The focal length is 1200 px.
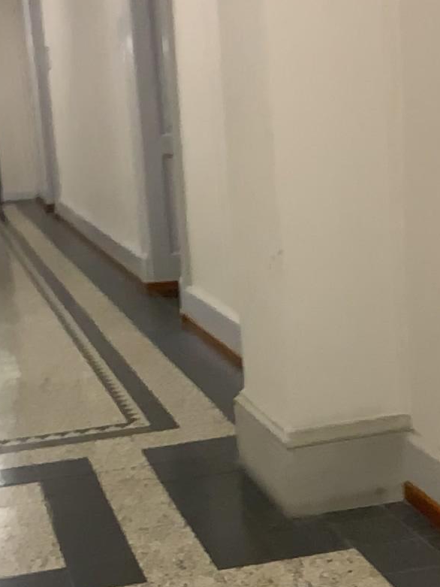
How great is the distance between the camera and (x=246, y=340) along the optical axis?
3.64m

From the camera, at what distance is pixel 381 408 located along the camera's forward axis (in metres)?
3.74

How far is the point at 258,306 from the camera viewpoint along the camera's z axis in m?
3.59

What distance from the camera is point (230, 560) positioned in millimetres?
3318

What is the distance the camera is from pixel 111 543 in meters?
3.44

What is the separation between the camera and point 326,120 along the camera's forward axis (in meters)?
3.50

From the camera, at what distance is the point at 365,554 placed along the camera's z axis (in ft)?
10.8
